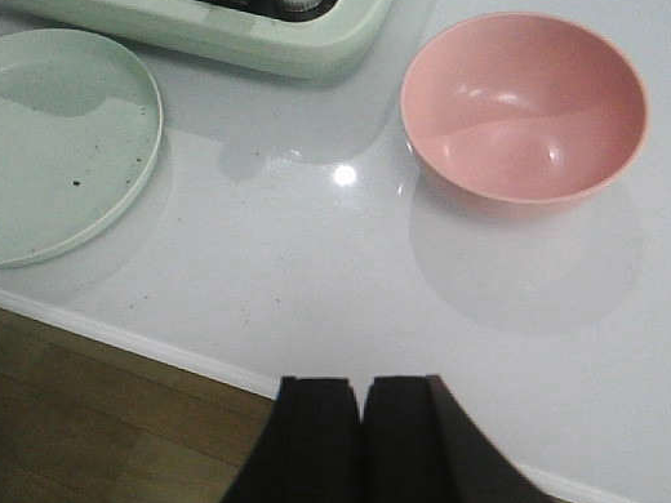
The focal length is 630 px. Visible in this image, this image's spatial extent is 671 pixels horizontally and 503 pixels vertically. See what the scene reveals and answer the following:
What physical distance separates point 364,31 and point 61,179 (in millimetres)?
213

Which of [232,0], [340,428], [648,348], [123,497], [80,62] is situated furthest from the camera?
[123,497]

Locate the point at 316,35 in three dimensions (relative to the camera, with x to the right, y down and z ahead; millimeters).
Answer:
(-11, -130, 383)

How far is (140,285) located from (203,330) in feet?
0.16

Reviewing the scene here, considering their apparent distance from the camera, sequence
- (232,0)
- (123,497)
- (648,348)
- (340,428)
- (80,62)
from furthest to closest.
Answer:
(123,497) > (80,62) > (232,0) > (648,348) > (340,428)

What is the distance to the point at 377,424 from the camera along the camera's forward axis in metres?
0.10

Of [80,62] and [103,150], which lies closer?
[103,150]

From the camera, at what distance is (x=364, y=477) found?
8.8cm

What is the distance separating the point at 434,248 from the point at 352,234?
0.05 m

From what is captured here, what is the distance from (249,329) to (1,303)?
0.493ft

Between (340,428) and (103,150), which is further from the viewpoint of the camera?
(103,150)

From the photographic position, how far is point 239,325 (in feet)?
1.19

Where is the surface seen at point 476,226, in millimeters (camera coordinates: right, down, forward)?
(86, -15, 383)

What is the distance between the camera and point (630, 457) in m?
0.32

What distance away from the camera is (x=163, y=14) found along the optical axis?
1.314 feet

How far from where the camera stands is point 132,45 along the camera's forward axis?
0.46 metres

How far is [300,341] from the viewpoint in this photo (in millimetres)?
357

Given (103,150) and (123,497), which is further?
(123,497)

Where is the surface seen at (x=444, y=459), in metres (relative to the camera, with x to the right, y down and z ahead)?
(0.015, 0.028, 0.086)

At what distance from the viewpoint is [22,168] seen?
0.42 metres

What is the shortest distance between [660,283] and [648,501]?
119 mm

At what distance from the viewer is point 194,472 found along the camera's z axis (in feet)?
3.67

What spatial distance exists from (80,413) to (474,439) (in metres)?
1.23
